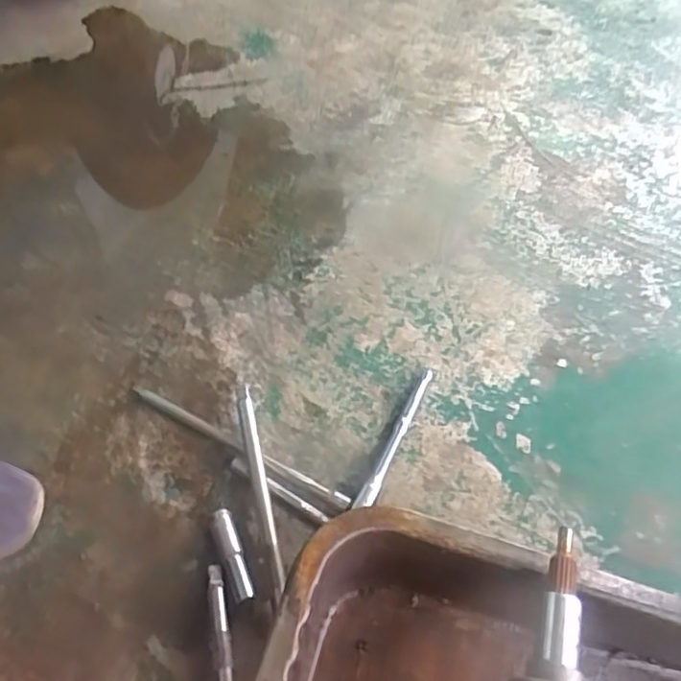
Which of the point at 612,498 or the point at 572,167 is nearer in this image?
the point at 612,498

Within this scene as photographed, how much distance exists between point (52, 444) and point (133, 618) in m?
0.188

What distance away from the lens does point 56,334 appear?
66.8 cm

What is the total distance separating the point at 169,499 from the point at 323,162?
0.535m

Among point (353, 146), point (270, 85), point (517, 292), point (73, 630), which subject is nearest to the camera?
point (73, 630)

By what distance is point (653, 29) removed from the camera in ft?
4.172

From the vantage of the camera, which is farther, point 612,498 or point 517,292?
point 517,292

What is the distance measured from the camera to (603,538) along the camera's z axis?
22.26 inches

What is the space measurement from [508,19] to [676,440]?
100.6cm

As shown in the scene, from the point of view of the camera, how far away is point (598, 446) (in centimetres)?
62.6

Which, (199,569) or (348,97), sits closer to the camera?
(199,569)

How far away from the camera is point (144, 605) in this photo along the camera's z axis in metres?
0.500

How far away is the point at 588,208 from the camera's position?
881mm

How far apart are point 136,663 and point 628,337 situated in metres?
0.619

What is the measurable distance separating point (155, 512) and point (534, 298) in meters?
0.502

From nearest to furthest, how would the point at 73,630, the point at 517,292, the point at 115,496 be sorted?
the point at 73,630 < the point at 115,496 < the point at 517,292

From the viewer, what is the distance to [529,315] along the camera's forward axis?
0.737m

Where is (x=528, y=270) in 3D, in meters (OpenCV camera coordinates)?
(0.243, -0.091, 0.786)

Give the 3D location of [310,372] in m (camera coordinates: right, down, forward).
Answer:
(-0.033, 0.035, 0.658)

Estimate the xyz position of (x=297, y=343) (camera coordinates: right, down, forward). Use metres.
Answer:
(-0.048, 0.004, 0.683)

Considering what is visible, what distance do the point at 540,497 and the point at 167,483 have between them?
35.6 centimetres

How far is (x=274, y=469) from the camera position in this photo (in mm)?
573

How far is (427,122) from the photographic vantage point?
99.2 cm
